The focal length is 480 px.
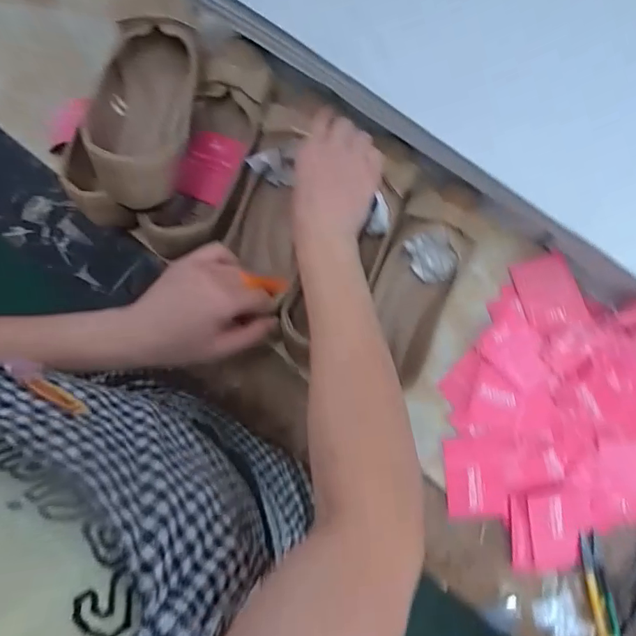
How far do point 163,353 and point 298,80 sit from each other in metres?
0.298

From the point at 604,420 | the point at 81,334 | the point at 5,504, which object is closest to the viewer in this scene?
the point at 5,504

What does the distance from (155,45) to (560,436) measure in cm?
54.4

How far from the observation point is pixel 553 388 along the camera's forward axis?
462 millimetres

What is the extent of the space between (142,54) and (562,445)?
0.551 m

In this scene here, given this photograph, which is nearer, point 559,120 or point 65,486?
point 65,486

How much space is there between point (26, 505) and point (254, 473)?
0.853 feet

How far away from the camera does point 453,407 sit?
0.476 m

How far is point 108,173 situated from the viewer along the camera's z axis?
1.303ft

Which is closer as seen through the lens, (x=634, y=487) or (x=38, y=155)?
(x=634, y=487)

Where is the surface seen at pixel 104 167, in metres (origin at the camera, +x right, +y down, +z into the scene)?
(-0.169, -0.123, 0.394)

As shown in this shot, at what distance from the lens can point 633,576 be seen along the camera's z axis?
0.461 m

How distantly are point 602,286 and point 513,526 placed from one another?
9.65 inches

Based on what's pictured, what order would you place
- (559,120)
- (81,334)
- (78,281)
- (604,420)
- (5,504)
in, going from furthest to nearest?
1. (559,120)
2. (78,281)
3. (604,420)
4. (81,334)
5. (5,504)

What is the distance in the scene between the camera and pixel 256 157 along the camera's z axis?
0.444 meters

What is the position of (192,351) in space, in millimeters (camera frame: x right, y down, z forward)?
(-101, 25, 417)

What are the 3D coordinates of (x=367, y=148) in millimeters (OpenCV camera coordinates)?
(47, -159, 428)

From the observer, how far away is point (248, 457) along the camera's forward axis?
1.627 ft

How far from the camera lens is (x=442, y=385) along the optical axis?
1.568 ft

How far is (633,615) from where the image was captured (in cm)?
45.8

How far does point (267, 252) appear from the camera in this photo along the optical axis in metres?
0.559

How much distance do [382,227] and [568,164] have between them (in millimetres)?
411

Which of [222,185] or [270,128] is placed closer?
[270,128]
